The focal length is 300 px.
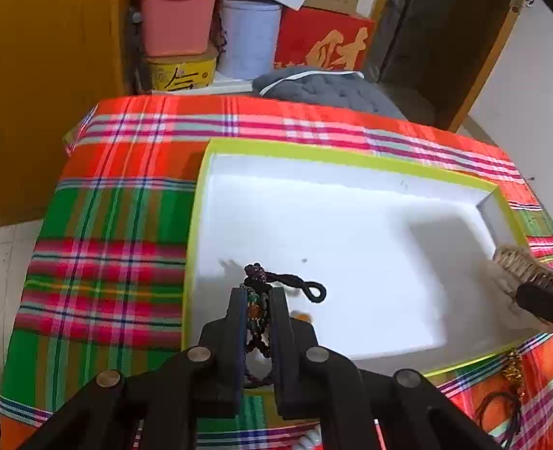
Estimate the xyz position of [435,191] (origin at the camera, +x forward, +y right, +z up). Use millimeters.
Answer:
(239, 144, 29)

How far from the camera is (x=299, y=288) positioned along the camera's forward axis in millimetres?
163

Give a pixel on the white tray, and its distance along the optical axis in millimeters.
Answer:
(311,214), 204 millimeters

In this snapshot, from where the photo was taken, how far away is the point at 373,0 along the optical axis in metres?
0.939

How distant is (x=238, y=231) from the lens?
0.183 m

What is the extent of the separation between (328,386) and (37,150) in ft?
2.355

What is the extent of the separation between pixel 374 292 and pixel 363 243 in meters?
0.037

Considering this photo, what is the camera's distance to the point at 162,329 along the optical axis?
14.1cm

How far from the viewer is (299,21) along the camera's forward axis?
2.650 feet

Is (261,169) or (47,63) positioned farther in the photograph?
(47,63)

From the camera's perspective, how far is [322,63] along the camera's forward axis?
0.991m

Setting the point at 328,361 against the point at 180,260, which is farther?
the point at 180,260

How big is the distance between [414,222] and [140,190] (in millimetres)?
211

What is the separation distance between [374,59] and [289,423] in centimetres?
187.4

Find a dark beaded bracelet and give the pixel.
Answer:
(258, 316)

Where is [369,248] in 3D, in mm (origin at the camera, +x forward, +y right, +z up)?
(198, 65, -16)

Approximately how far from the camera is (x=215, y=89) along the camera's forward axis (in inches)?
31.33

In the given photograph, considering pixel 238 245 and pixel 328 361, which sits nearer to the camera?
pixel 328 361

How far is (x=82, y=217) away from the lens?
0.549ft
